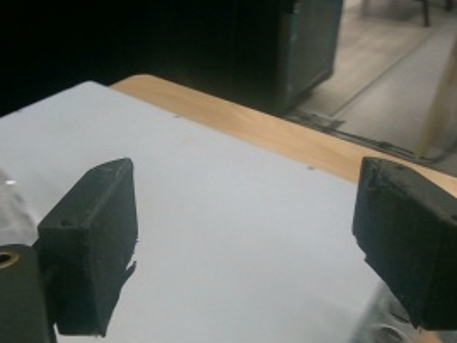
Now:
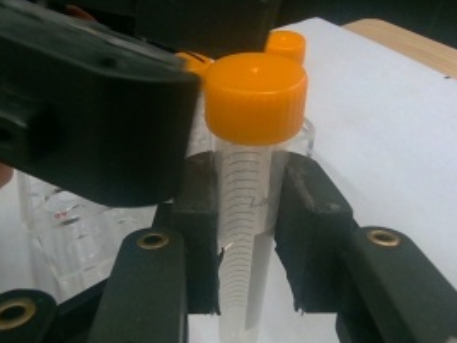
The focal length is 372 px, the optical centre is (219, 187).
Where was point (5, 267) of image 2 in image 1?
out of view
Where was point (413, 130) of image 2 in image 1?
[142, 162]
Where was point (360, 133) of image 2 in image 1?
hidden
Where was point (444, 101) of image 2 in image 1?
[169, 135]
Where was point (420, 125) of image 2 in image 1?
[148, 157]
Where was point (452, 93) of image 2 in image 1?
[177, 127]
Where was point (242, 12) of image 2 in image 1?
out of view
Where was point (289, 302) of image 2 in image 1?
hidden
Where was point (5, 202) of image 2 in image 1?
out of view
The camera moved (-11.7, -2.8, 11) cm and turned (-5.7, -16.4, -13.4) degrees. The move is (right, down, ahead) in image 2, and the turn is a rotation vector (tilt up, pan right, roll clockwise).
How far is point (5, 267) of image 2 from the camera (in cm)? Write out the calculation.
Match in image 1: out of view, so can't triangulate
Depth by eye: about 23.5 cm
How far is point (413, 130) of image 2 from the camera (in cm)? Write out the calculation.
Match in image 1: (142, 162)
Lens distortion: small
Corrected for the turn = (142, 162) rotated by (5.7, 16.4, 13.4) degrees = (261, 120)
Disparity in x = 261 - 413 = -152 px
Pixels from centre = 261 - 219 = 42 px
Depth = (focal length * move right - pixels from centre * move ahead) / disparity = (372 * (-11.7) - 42 * 11) / (-152) = (-4352.4 - 462) / (-152) = -4814.4 / (-152) = 31.7 cm
